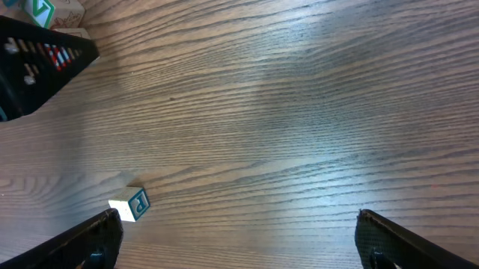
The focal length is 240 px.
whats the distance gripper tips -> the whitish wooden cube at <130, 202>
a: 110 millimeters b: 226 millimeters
b
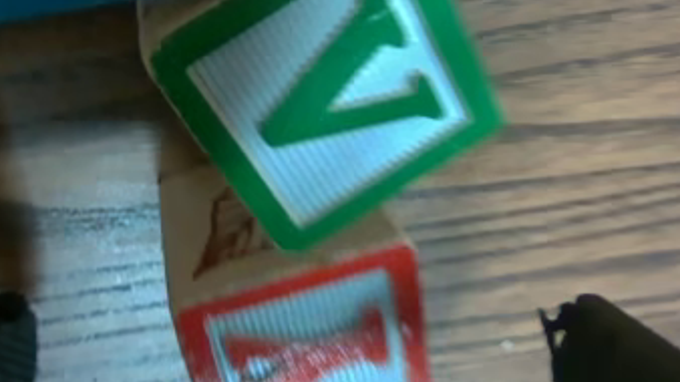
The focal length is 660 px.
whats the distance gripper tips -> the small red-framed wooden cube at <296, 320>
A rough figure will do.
19 millimeters
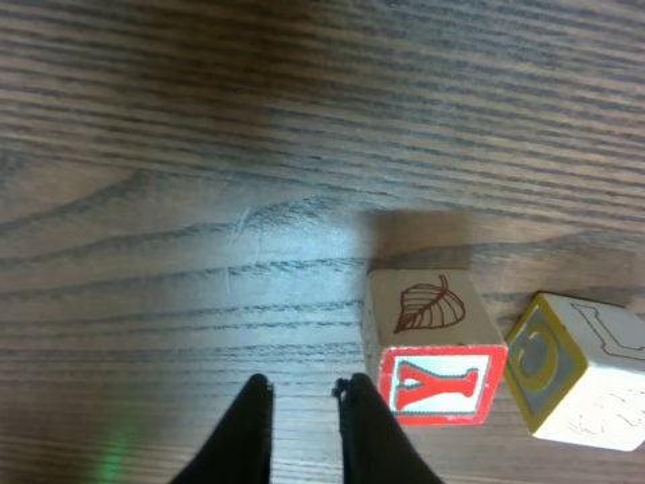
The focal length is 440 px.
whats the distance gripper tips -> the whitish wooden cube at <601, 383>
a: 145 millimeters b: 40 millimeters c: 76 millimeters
c
